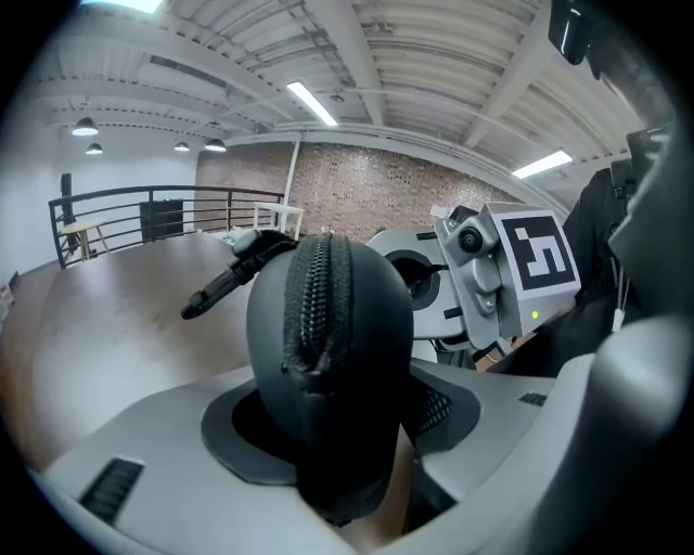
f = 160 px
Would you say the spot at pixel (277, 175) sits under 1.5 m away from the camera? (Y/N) N.
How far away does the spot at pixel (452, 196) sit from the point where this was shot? ~2.75 m.
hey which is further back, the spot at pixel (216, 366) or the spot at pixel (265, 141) The spot at pixel (265, 141).
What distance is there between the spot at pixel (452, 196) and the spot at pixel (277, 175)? ~4.22 m.
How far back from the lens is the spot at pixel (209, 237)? ~0.76 m.
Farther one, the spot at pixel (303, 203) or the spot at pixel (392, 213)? The spot at pixel (303, 203).
